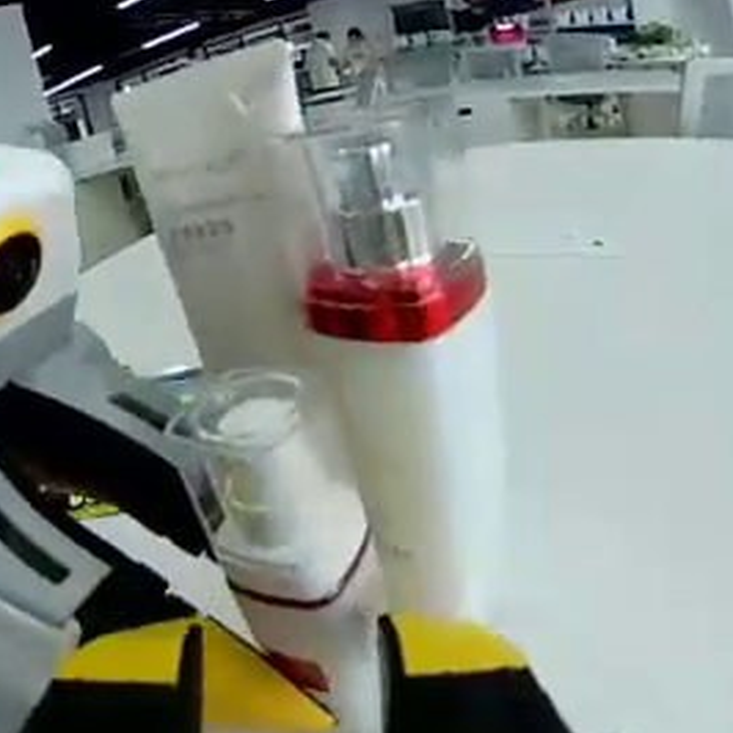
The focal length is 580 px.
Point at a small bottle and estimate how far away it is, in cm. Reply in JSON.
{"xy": [290, 535], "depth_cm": 11.1}
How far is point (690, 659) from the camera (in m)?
0.14
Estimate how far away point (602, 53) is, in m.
3.60
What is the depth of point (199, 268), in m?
0.16
